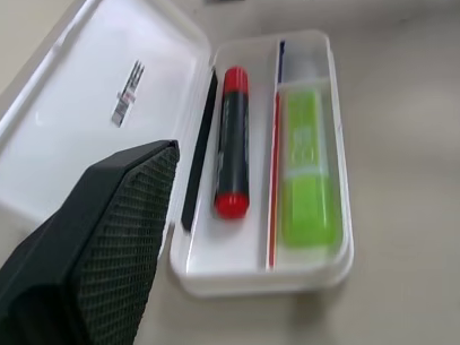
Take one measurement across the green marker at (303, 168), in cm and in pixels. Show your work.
True size ≈ 2.3 cm
Opposite edges: (284, 169), (327, 167)
Size in the image = √((327 − 284)² + (169 − 167)²) = 43 px
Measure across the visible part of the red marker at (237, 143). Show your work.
True size ≈ 1.6 cm
Opposite edges: (219, 143), (248, 143)
Size in the image = 248 − 219 = 29 px
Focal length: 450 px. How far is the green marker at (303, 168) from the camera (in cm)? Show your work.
Depth = focal length × true size / size in the image = 450 × 2.3 / 43 = 24.1 cm
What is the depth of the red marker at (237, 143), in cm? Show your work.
Depth = focal length × true size / size in the image = 450 × 1.6 / 29 = 24.8 cm
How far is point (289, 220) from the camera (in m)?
0.223
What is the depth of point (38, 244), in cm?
6.2
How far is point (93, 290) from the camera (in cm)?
6.2
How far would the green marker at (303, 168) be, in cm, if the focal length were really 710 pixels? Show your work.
Depth = focal length × true size / size in the image = 710 × 2.3 / 43 = 38.0 cm
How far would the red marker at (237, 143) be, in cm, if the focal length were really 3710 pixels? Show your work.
Depth = focal length × true size / size in the image = 3710 × 1.6 / 29 = 204.7 cm
